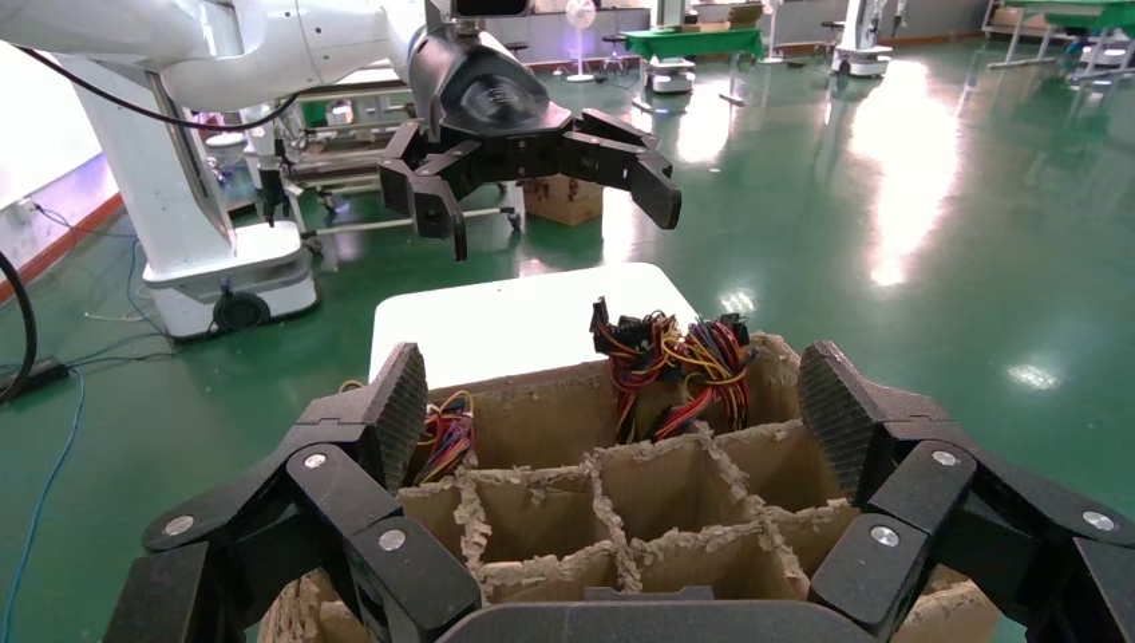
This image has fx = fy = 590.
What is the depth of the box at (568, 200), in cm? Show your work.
Actual size ≈ 46.4 cm
Edge pixels: (525, 200), (601, 200)
Size in the image = 601 - 525 = 76 px
Depth = focal length * actual size / size in the image = 590 * 46.4 / 76 = 360.2 cm
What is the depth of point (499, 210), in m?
3.33
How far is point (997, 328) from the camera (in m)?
2.26
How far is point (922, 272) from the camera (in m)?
2.66
